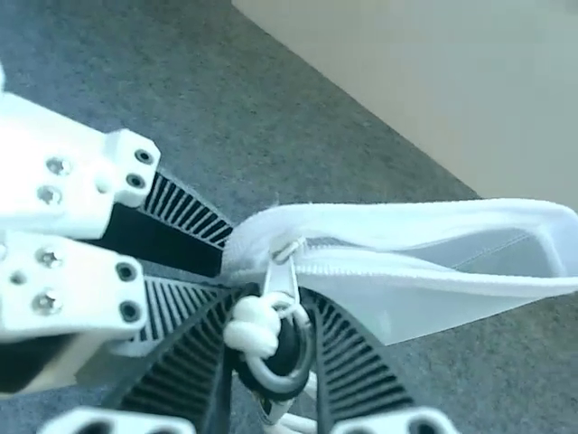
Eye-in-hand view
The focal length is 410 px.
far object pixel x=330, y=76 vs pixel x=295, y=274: Pixel x=330, y=76
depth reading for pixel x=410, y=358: 12.8 inches
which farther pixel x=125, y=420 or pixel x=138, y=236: Pixel x=138, y=236
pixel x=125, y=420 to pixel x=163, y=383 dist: 0.5 inches
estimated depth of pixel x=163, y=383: 3.2 inches
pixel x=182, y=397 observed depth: 3.2 inches
